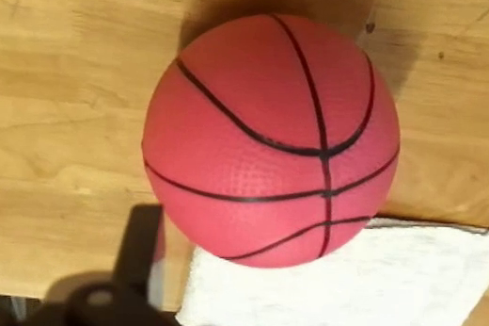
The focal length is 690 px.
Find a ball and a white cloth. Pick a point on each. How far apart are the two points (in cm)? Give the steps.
Ball: pixel (270, 129), depth ~ 27.2 cm
White cloth: pixel (383, 299), depth ~ 50.9 cm
Difference in the image plane ~ 15.9 cm
Depth difference = 50.9 - 27.2 = 23.7 cm
Straight-line distance = sqrt(difference in the image plane**2 + depth difference**2) = sqrt(15.9**2 + 23.7**2) = 28.5 cm
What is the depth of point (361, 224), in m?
0.30
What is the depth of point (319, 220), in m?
0.28
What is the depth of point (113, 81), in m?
0.39
